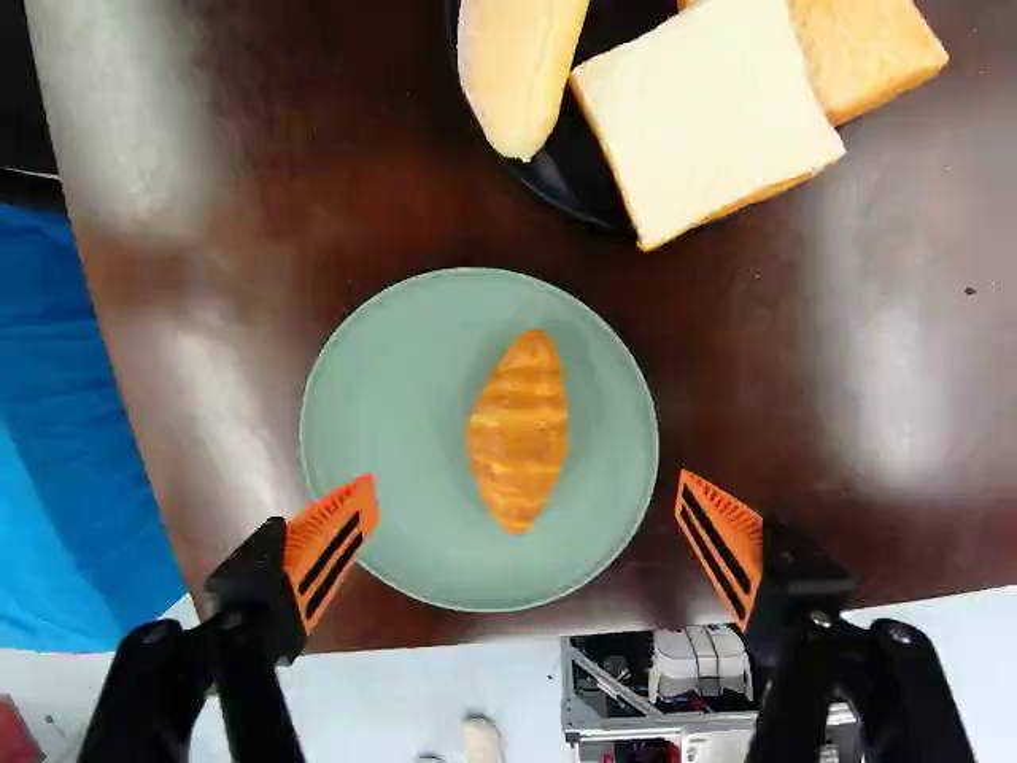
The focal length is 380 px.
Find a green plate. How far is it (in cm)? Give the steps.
Position in the image: (398, 541)
Edges: (375, 294), (586, 583)
Size in the image = sqrt((586 - 375)^2 + (583 - 294)^2) = 358 px
Physical size ≈ 25.9 cm
Distance from the camera = focal length * physical size / size in the image = 380 * 25.9 / 358 = 27.5 cm
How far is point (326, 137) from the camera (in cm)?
24.8
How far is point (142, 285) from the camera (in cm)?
27.4
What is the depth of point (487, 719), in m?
1.335
